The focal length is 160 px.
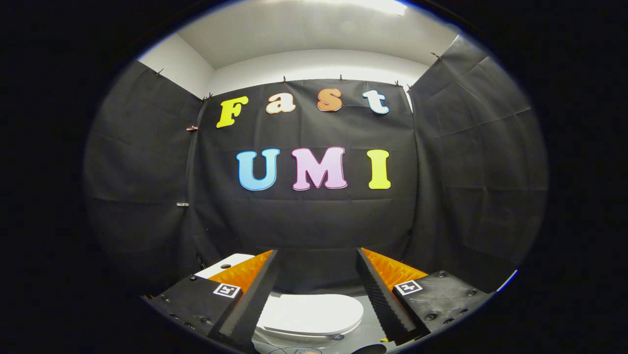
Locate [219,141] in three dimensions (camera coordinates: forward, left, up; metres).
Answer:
(1.193, 0.882, 0.429)

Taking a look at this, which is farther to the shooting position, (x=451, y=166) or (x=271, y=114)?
(x=271, y=114)

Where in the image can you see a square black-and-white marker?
[226, 289]

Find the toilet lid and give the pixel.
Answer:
(310, 313)

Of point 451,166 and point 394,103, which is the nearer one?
point 451,166

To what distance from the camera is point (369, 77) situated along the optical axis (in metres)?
1.38

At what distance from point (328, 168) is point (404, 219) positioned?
682 mm

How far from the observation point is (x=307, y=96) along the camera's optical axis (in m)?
1.29

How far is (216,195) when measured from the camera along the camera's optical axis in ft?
3.49

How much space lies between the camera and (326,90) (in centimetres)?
130.7

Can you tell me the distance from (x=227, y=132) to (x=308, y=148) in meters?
0.78

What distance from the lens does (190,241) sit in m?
0.97

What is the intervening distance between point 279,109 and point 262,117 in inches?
6.79

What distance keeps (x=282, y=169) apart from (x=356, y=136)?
61.1 cm

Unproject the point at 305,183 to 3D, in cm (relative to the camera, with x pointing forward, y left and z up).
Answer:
(106.9, 8.6, -0.1)

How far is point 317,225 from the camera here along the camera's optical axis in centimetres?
101.4

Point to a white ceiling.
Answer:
[319, 29]

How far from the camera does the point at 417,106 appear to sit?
113.1cm

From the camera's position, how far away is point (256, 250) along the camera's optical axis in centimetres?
100.6

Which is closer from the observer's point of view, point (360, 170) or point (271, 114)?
point (360, 170)
